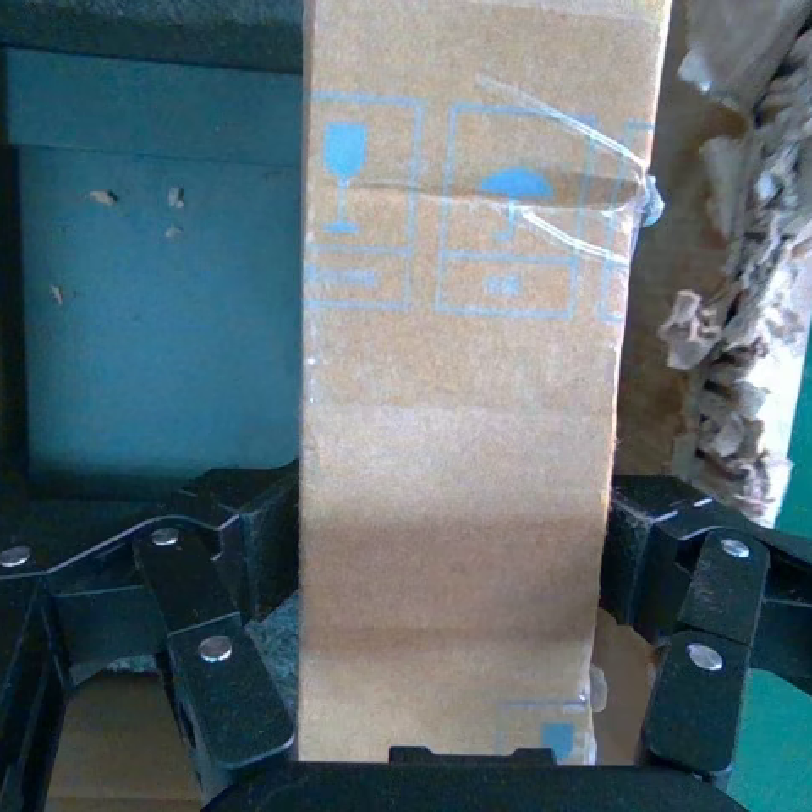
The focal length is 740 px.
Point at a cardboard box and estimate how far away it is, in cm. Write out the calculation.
Location: (484, 97)
Opposite edges: (304, 378), (616, 381)
Apparent span = sqrt((616 - 304)^2 + (381 - 378)^2) = 312 px
Actual span: about 4.9 cm
Depth = focal length * actual span / apparent span = 740 * 4.9 / 312 = 11.6 cm
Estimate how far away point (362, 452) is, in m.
0.119
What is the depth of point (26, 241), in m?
0.358
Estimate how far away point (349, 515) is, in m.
0.121
